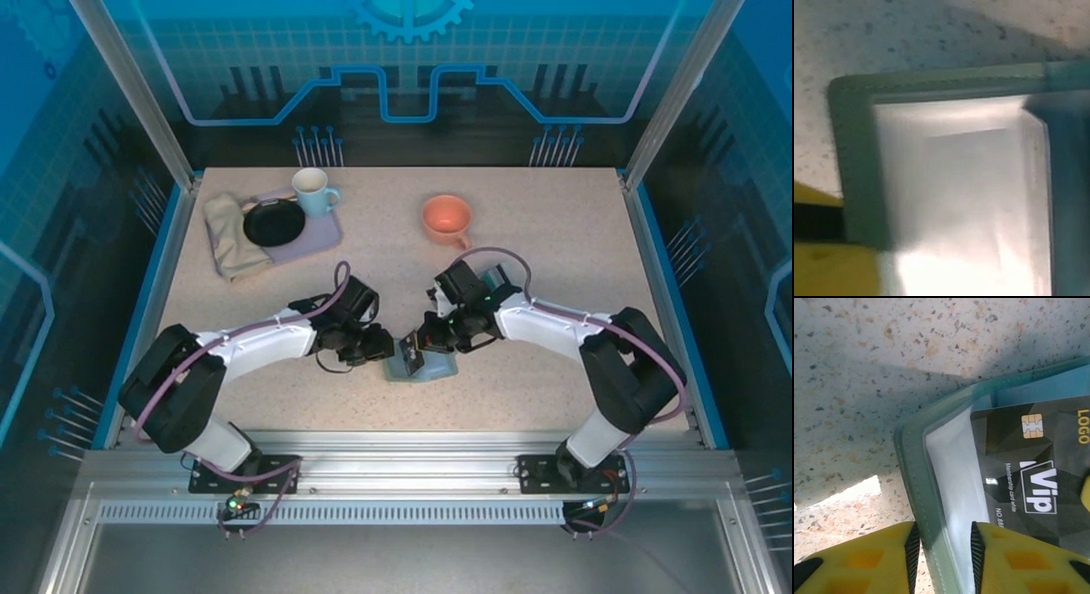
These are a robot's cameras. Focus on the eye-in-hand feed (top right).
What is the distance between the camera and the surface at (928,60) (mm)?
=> 170
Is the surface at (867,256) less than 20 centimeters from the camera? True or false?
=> True
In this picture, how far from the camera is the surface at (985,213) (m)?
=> 0.14
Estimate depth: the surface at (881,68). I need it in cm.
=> 19
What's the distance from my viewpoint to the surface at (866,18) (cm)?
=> 19
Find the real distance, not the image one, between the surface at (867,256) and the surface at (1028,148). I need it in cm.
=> 5
